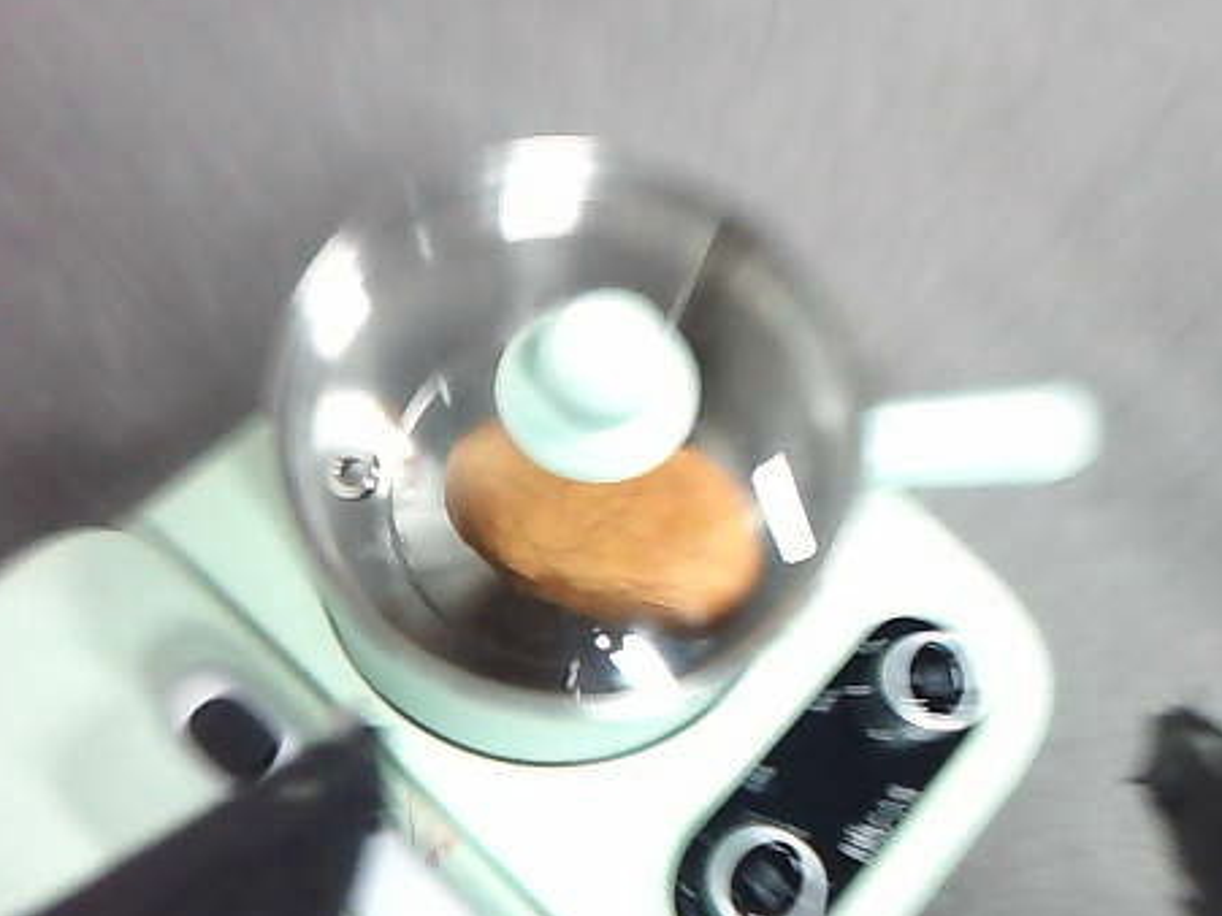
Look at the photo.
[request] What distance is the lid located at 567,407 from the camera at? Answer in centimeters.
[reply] About 29.0 centimeters
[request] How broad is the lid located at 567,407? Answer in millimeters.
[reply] About 148 millimeters
